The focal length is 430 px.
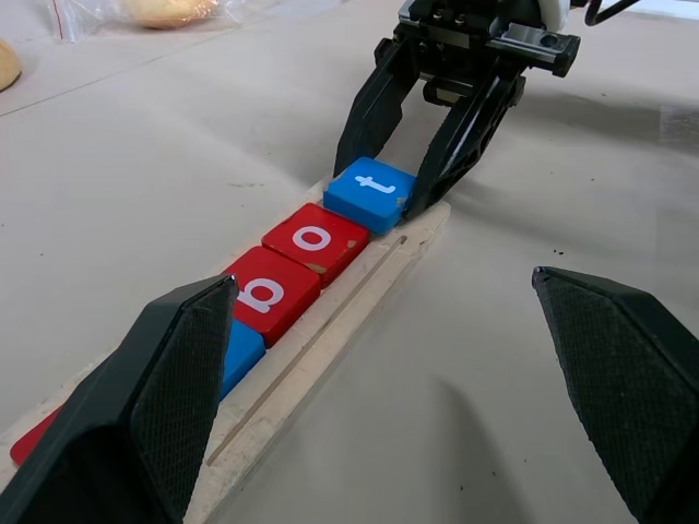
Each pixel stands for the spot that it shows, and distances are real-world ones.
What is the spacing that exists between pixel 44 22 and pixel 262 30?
20.0 centimetres

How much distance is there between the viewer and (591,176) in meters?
0.226

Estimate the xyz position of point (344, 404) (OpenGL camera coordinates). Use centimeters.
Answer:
(-0.1, -4.3, -13.0)

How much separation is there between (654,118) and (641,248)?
0.150 meters

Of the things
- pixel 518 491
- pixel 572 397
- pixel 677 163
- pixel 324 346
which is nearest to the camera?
pixel 572 397

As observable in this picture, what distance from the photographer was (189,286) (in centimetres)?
9.3

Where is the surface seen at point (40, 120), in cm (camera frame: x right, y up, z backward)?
(-19.5, 9.1, -26.6)

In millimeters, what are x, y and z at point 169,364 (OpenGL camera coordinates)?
(-28, -16, -66)

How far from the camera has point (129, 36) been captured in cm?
39.3

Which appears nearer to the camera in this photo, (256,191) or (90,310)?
(90,310)

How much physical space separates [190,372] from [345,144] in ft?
0.472

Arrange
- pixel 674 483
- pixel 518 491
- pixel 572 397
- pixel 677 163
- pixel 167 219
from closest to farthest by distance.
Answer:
pixel 674 483 → pixel 572 397 → pixel 518 491 → pixel 167 219 → pixel 677 163

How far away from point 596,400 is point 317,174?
17.2 cm

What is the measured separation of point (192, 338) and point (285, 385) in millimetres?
62

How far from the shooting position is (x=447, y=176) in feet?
0.574

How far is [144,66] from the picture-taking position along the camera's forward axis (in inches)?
13.36

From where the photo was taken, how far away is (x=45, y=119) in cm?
26.7

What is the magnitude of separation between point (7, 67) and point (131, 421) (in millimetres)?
354

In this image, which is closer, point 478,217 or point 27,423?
point 27,423

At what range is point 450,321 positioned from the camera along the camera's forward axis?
0.154m

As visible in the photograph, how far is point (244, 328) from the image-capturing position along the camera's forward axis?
137mm

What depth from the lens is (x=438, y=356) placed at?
14.3 centimetres

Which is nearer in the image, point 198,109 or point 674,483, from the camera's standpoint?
point 674,483
